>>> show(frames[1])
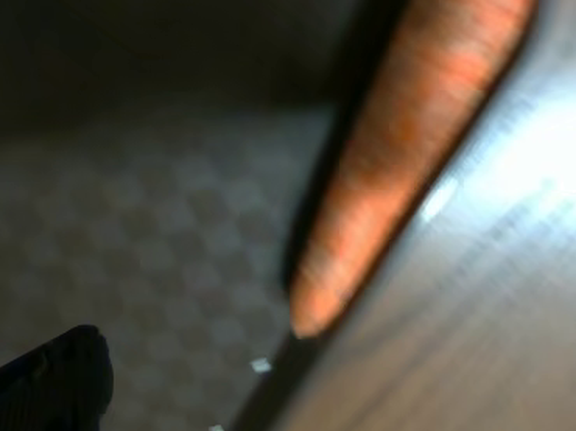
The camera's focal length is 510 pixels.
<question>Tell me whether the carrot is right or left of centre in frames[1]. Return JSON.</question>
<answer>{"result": "right"}</answer>
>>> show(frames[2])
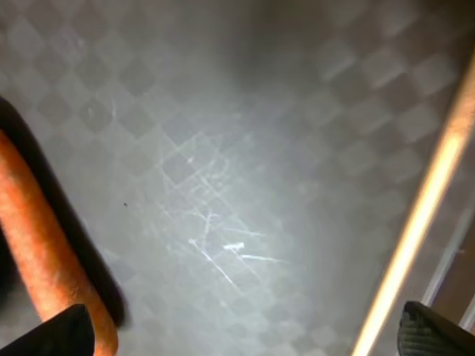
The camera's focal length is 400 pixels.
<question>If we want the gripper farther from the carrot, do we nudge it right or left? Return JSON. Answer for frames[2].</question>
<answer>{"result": "right"}</answer>
